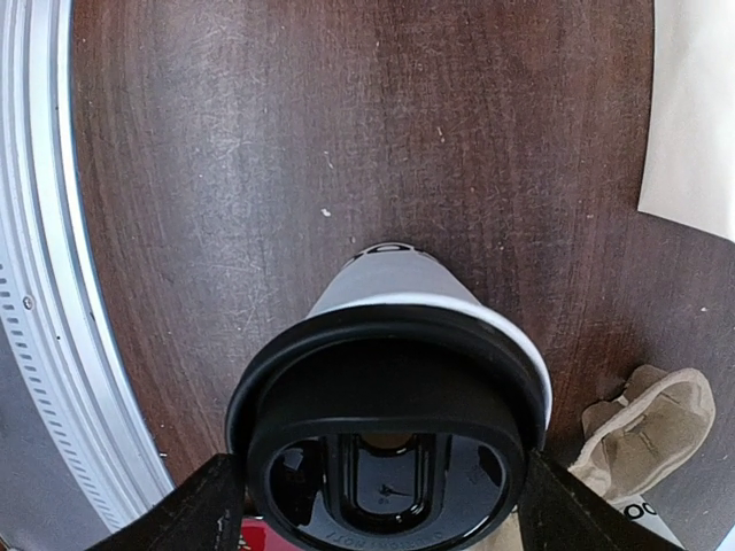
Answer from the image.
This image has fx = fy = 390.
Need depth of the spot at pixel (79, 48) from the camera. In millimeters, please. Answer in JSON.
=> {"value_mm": 162}
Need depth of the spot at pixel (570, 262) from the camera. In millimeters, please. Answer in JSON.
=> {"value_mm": 201}
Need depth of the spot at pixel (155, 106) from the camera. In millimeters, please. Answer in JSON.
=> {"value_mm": 176}
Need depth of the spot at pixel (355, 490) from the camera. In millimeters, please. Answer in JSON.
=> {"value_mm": 89}
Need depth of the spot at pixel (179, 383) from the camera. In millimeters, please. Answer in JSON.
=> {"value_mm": 228}
